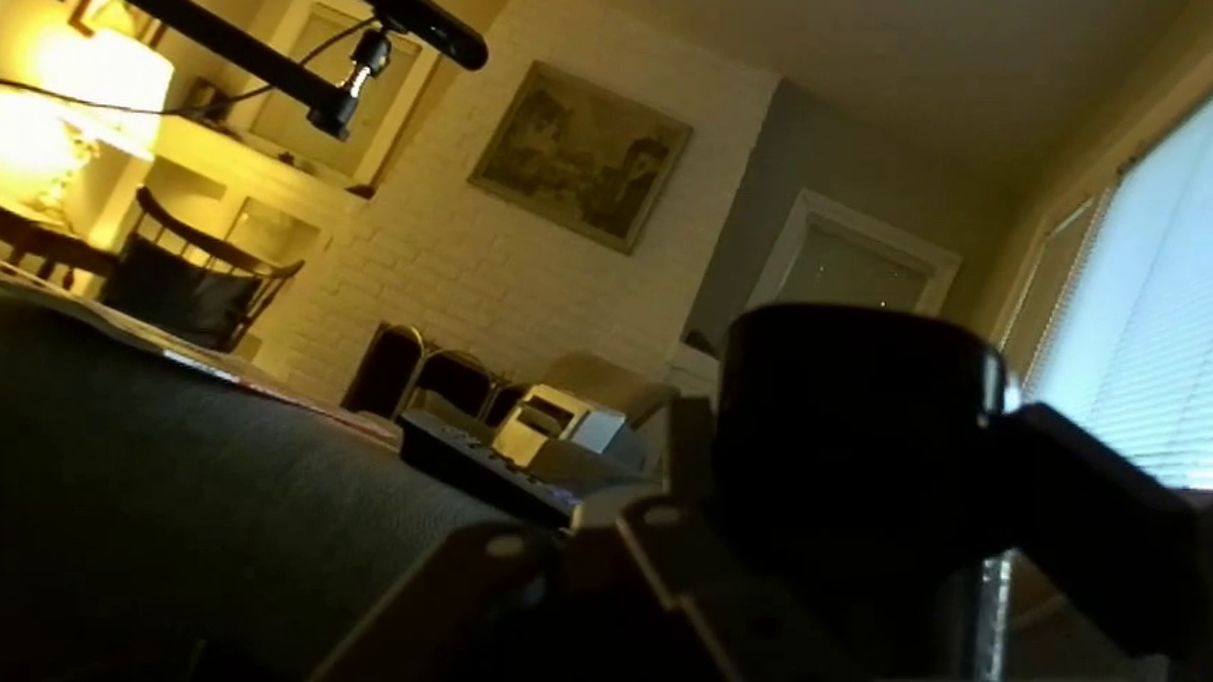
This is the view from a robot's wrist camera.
the framed painting at <581, 152> est. width = 0.69 m.
direct distance the lamp at <104, 68>–the framed painting at <581, 152> = 1.91 m.
